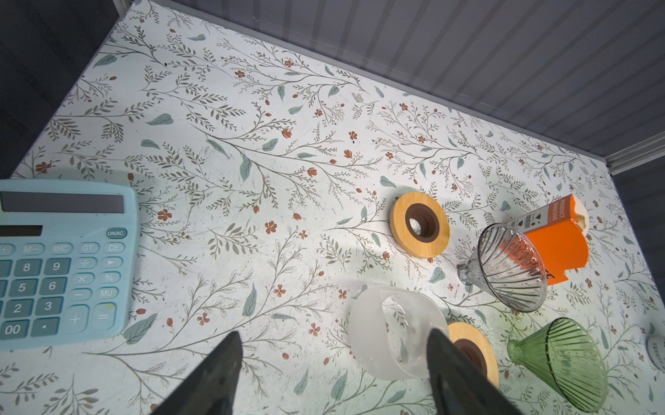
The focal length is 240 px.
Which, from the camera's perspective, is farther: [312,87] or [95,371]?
[312,87]

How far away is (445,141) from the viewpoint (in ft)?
1.604

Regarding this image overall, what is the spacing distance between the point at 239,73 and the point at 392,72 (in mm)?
320

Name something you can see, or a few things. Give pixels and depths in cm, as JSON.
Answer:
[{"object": "calculator", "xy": [59, 263], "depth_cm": 23.5}, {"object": "table", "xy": [250, 142], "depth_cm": 36.5}]

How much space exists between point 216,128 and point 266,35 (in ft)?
0.790

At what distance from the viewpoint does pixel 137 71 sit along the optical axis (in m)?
0.352

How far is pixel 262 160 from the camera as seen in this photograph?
0.359 metres

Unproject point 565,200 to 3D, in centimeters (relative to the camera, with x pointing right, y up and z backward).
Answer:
(35.4, 1.0, -36.0)

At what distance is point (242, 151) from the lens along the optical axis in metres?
0.356

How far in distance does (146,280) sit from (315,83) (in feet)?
1.260

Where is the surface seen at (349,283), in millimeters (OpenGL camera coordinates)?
(23, -98, -332)

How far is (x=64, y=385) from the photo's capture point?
223 millimetres

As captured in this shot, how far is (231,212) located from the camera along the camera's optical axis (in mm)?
320

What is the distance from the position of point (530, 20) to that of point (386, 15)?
0.249m

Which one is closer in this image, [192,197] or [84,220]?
[84,220]

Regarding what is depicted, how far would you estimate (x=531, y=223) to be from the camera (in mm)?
389

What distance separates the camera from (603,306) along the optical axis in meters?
0.453

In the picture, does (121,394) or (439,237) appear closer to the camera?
(121,394)
